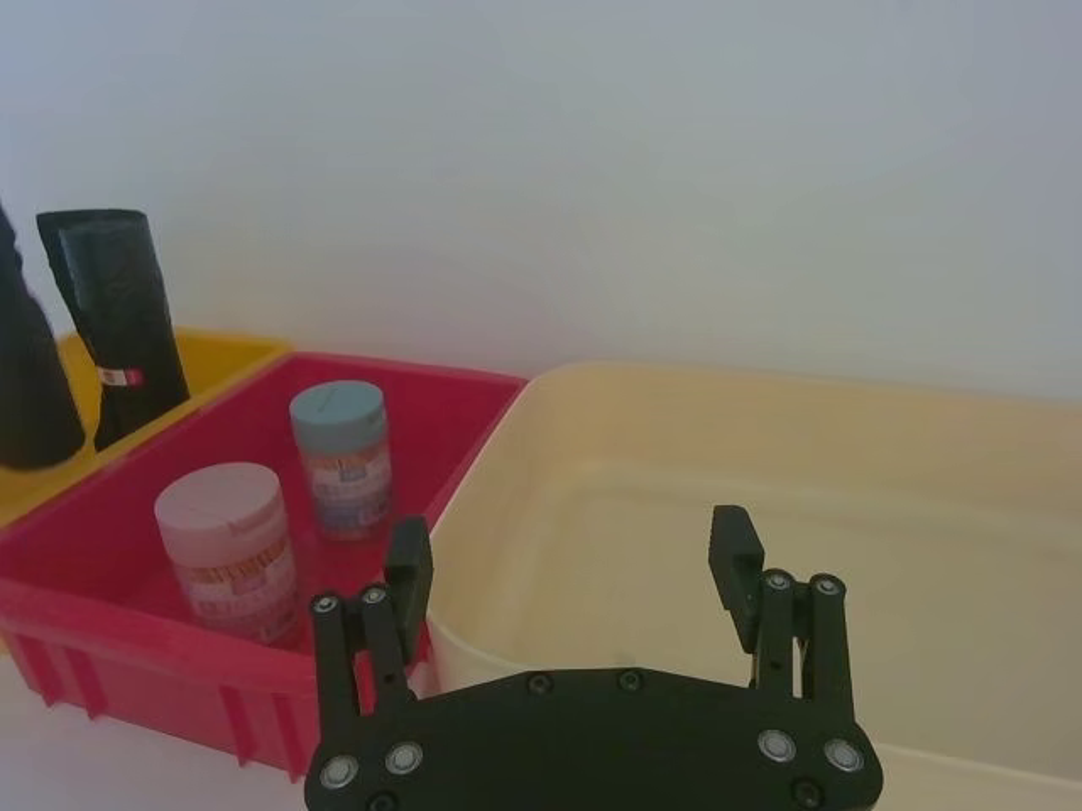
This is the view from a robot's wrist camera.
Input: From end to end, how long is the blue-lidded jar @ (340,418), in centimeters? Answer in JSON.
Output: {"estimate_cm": 9.0}
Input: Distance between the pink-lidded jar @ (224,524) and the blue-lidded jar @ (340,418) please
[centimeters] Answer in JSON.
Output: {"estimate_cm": 9.2}
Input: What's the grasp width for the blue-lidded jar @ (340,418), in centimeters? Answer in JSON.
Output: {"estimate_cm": 4.2}
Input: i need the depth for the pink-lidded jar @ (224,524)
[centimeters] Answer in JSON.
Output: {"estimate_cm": 26.4}
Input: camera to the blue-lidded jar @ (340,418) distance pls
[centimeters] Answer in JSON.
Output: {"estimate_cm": 34.3}
